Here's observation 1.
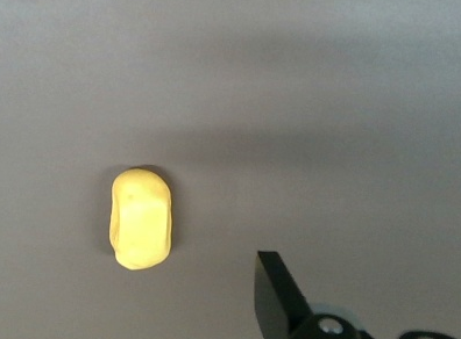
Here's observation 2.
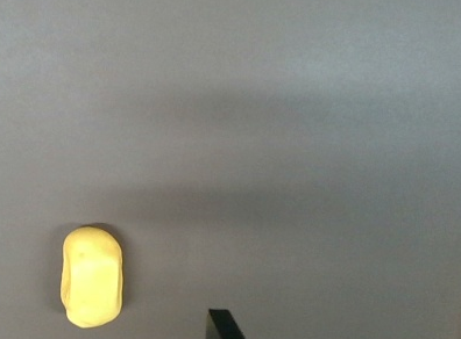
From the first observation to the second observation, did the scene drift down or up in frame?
Down
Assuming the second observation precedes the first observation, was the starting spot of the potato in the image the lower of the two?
Yes
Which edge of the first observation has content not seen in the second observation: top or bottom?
Bottom
